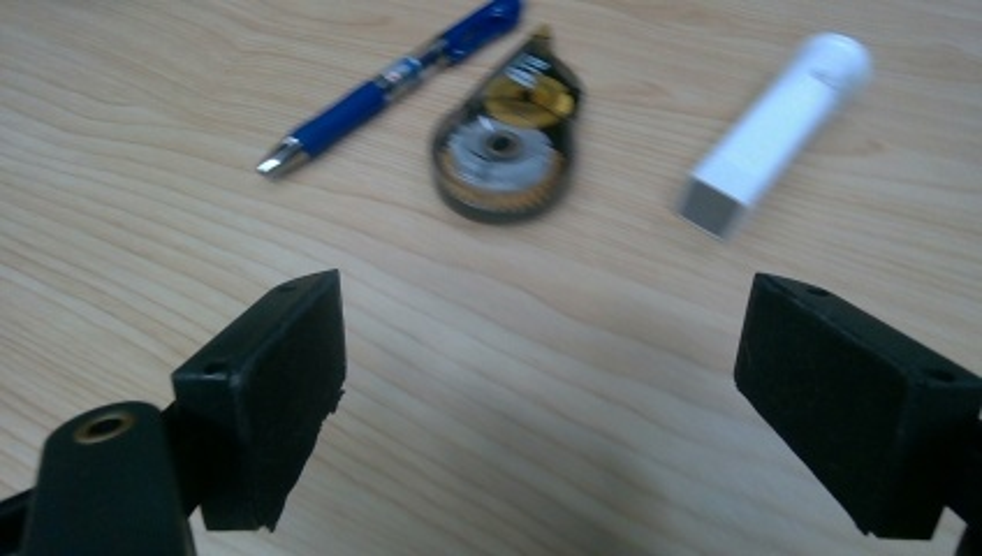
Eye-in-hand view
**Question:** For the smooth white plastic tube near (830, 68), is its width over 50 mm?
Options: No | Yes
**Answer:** No

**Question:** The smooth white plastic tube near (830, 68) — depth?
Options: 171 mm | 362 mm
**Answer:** 171 mm

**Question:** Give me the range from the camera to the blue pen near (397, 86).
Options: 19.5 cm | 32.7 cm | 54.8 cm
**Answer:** 19.5 cm

